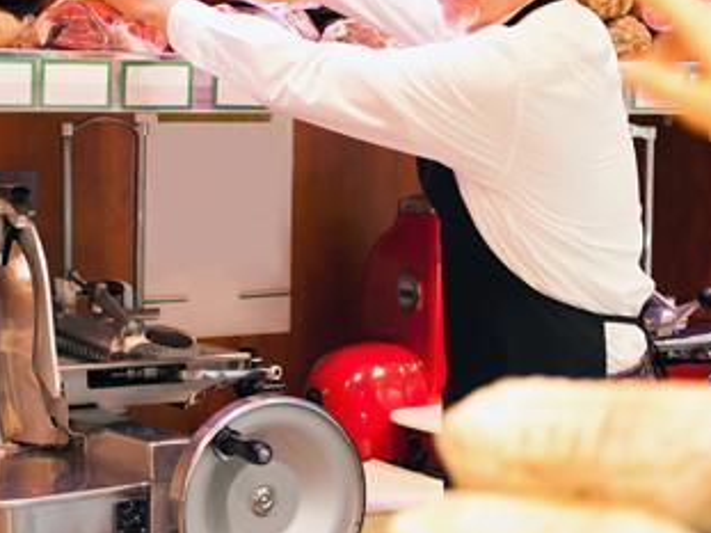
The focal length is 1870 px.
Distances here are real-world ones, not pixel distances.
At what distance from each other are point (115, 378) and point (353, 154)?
126 centimetres

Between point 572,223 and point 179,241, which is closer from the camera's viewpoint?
point 572,223

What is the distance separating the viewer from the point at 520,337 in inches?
127

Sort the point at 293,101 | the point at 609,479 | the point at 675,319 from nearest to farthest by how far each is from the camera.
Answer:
the point at 609,479 < the point at 293,101 < the point at 675,319

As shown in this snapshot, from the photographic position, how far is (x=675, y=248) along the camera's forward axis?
4813 millimetres

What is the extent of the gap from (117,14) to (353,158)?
111 cm

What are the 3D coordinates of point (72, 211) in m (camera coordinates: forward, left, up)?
(4.06, 0.62, 0.12)

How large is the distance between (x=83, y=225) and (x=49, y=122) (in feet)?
0.80

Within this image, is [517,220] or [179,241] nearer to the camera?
[517,220]

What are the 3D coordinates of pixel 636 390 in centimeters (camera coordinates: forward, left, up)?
(130, -19, -8)

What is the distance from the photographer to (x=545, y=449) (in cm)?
126

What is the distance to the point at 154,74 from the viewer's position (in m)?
3.45

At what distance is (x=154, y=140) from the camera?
416 cm

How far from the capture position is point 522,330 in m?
3.21

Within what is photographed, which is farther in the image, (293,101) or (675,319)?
(675,319)

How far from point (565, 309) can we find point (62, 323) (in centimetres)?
97

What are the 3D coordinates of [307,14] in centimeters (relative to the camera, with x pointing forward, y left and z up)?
(382, 10, 52)

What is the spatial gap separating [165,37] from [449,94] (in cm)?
72

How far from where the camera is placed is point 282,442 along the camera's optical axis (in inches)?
134

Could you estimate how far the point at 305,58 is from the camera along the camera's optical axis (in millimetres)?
3061

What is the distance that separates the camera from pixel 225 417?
3.28m

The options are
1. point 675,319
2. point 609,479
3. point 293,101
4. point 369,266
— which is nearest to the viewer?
point 609,479

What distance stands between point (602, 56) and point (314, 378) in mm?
1237
